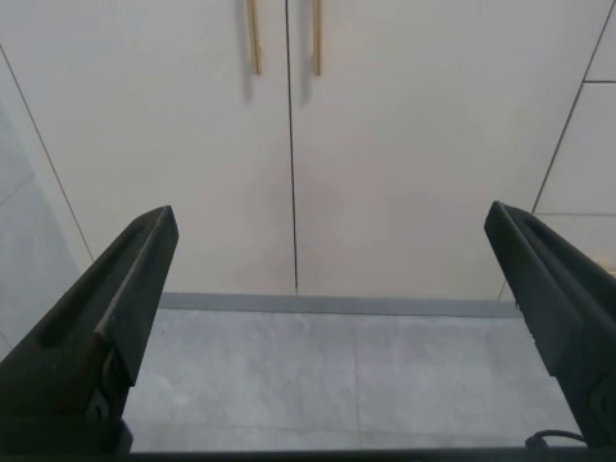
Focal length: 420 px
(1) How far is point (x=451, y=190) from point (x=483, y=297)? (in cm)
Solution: Around 28.7 cm.
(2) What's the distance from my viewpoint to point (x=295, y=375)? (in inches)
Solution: The depth is 33.5 in.
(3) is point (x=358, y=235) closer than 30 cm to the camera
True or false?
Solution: false
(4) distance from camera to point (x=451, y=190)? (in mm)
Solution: Estimated at 692 mm.
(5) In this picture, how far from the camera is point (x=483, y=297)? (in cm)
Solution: 85.3 cm.
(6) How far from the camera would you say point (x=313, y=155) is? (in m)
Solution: Approximately 0.660 m.
